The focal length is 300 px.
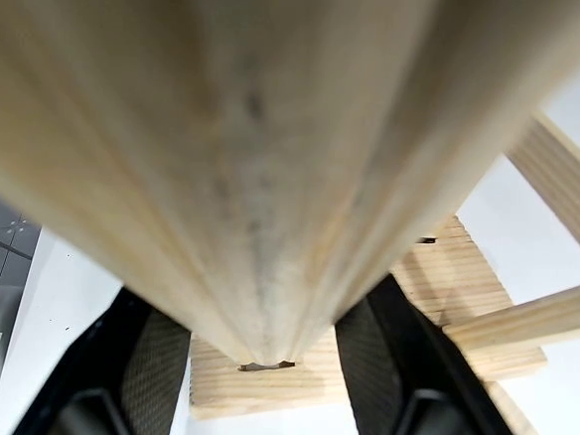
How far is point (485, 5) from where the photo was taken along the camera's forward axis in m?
0.038

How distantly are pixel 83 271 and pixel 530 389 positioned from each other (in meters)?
0.354

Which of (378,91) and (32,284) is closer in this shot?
(378,91)

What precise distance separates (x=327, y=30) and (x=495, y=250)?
31.2 cm

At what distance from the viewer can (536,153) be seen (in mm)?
168

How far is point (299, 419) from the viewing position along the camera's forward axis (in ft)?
0.613

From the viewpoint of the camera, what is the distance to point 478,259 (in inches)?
8.49

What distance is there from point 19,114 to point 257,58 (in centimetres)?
3.0

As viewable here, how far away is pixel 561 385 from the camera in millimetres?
211

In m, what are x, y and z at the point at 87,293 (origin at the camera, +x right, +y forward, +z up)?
(-0.165, 0.236, -0.062)

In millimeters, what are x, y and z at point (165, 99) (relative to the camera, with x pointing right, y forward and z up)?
(-15, 38, 15)

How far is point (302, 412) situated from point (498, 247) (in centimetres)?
23.0

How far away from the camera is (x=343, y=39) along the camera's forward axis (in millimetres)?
38

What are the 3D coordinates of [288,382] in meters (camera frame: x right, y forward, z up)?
(-0.001, 0.156, -0.088)

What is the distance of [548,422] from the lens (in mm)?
195

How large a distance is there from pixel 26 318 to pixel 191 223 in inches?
10.54

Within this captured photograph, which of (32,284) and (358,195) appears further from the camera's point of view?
(32,284)

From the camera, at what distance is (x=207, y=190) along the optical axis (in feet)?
0.145

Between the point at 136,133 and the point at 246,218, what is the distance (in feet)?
0.064

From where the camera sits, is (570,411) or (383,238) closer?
(383,238)

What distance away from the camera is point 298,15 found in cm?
3.6

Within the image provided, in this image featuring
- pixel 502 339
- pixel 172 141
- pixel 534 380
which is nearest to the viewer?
pixel 172 141

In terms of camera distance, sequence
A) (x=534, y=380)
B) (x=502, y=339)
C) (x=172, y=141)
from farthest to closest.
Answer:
(x=534, y=380) > (x=502, y=339) > (x=172, y=141)
